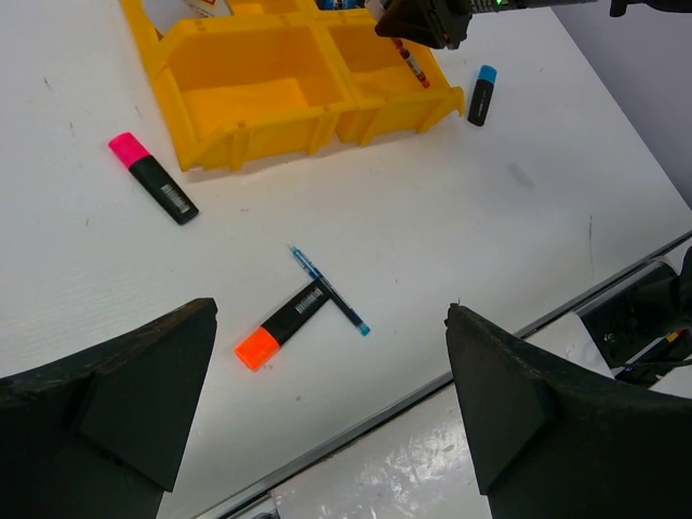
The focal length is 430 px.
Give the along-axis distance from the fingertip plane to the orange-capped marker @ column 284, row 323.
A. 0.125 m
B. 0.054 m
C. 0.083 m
A. 0.125 m
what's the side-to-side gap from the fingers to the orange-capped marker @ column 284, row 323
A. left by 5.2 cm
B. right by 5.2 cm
A. left by 5.2 cm
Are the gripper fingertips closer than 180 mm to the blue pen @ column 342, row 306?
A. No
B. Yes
A. No
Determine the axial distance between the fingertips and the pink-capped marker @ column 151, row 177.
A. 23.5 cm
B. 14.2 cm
A. 23.5 cm
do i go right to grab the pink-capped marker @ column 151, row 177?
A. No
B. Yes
A. No
